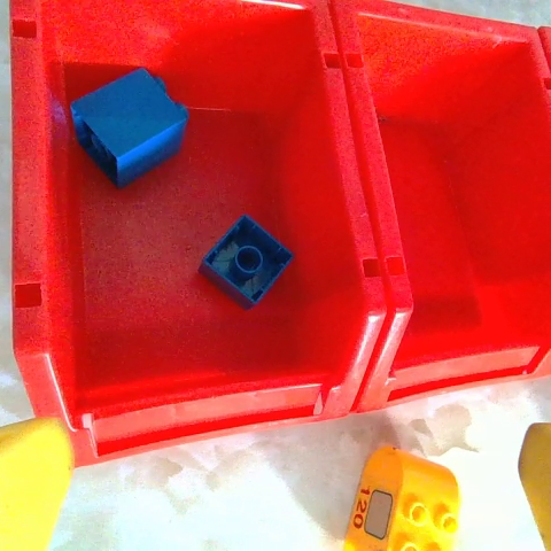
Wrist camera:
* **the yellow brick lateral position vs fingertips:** Right: 4.6 cm.
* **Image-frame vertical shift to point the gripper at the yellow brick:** Down.
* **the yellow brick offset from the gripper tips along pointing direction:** 5.9 cm.
